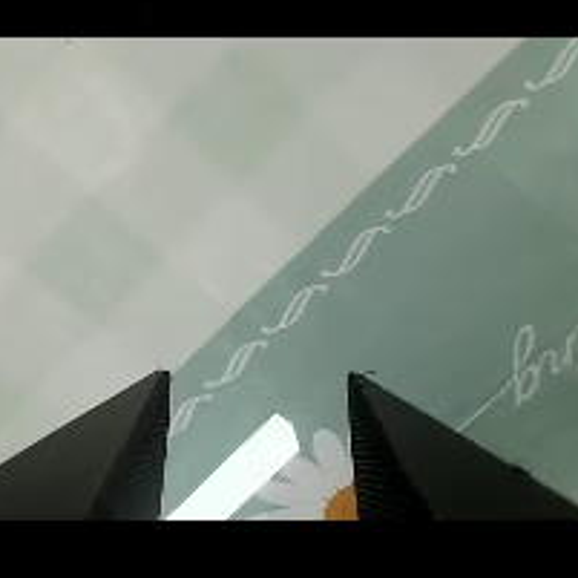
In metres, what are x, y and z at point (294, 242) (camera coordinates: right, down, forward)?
(0.002, -0.019, 0.285)

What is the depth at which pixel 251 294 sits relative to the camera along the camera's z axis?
0.958 ft

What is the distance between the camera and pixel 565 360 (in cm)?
34.4

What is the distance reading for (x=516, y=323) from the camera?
0.327 m

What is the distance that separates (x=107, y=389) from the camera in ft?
0.976

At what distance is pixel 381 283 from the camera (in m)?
0.303

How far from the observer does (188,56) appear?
0.802ft

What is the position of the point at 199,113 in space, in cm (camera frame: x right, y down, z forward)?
(-3.3, -6.5, 25.4)

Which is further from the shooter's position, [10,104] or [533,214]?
[533,214]

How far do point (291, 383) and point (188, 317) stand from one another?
60 mm

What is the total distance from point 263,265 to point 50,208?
8.7 cm

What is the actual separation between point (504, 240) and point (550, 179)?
0.031 meters

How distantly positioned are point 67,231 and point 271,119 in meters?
0.089

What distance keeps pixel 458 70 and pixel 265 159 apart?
0.266ft

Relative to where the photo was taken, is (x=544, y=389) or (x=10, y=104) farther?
(x=544, y=389)

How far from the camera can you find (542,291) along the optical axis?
322 mm

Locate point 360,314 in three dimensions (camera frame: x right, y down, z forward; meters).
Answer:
(0.032, 0.011, 0.308)

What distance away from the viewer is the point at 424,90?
0.267 m

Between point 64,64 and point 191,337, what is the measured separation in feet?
0.393

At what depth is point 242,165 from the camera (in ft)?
0.874
